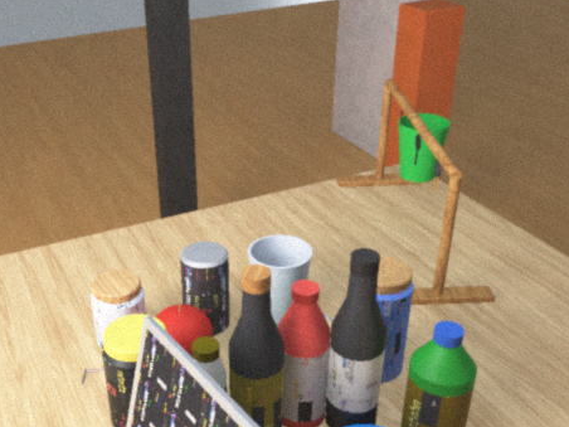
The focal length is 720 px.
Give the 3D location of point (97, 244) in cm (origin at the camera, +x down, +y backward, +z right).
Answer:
(5.4, -121.9, -32.1)

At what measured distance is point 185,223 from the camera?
4.237ft

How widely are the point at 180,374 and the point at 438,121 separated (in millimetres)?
811

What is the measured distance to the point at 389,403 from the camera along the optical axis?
35.45 inches

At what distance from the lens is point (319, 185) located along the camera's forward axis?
143.4 cm

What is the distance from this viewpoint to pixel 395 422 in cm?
87.2

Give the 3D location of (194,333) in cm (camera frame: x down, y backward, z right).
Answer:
(15.2, -91.0, -11.4)

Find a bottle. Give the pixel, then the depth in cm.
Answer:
(356, 348), 78.4 cm

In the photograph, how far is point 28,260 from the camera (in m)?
1.171

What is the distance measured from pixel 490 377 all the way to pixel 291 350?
301 millimetres

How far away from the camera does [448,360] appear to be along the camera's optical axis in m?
0.776

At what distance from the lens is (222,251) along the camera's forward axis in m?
0.975

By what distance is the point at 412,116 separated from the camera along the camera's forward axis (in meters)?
1.190
